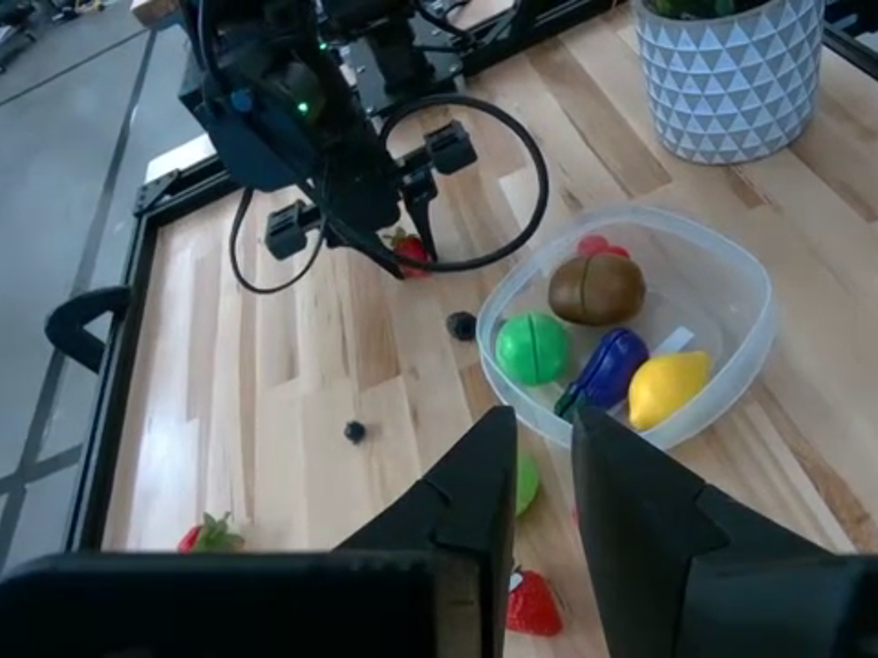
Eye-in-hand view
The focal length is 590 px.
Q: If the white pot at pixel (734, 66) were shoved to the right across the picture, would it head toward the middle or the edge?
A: the edge
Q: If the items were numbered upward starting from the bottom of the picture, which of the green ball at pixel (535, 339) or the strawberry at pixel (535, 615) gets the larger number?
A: the green ball
